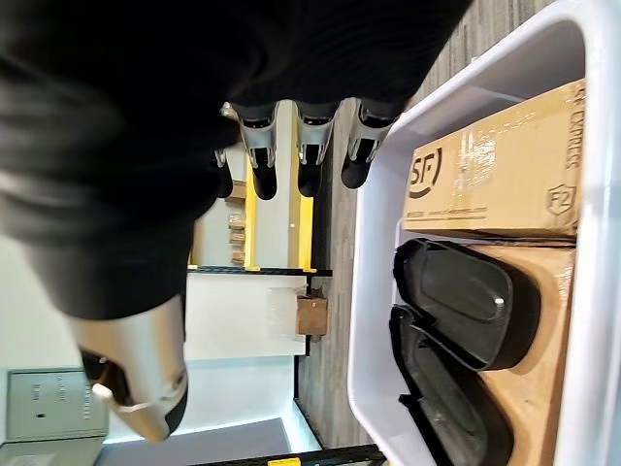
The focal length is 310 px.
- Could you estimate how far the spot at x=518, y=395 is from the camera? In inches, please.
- The depth is 12.9 in.
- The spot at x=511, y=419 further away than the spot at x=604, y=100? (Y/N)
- Y
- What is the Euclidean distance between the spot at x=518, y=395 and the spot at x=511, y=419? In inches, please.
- Approximately 1.2 in.
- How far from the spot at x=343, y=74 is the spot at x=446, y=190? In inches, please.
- They're about 14.9 in apart.
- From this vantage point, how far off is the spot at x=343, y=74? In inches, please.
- 2.5 in or so.
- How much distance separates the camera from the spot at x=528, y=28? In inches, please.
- It's roughly 9.5 in from the lens.
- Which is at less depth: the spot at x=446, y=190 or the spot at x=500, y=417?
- the spot at x=500, y=417
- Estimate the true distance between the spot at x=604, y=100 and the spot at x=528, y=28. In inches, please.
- Best guess: 3.8 in.
